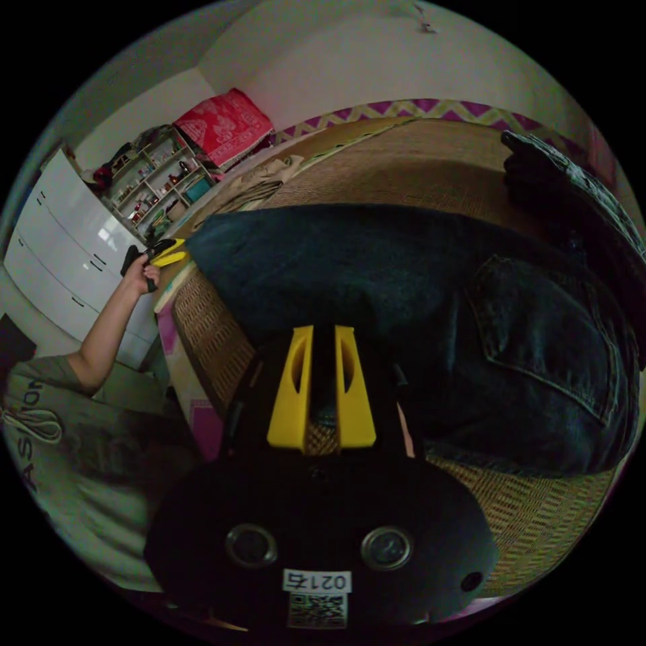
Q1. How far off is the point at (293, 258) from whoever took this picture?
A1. 369 millimeters

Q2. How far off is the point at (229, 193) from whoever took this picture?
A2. 707 millimeters

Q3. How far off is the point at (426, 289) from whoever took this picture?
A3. 238 millimeters

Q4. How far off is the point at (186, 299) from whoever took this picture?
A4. 548 millimeters

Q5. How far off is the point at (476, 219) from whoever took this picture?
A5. 253 millimeters

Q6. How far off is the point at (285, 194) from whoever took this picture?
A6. 584 millimeters

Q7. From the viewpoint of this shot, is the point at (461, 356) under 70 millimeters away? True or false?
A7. false

